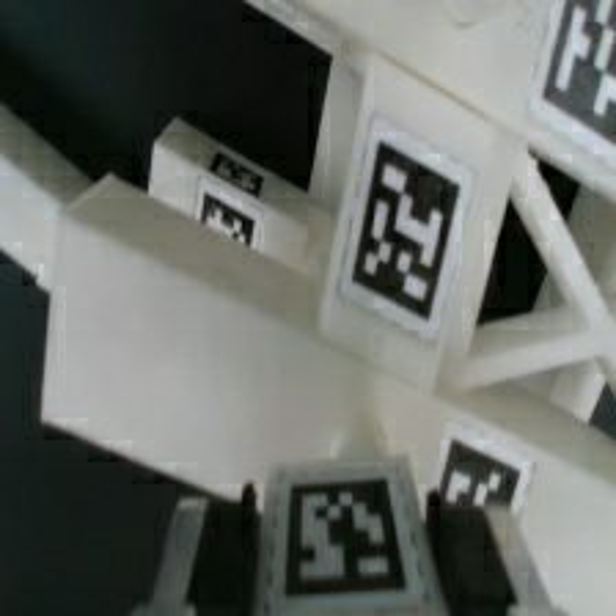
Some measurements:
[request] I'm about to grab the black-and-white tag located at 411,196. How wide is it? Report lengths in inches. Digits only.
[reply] 1.0
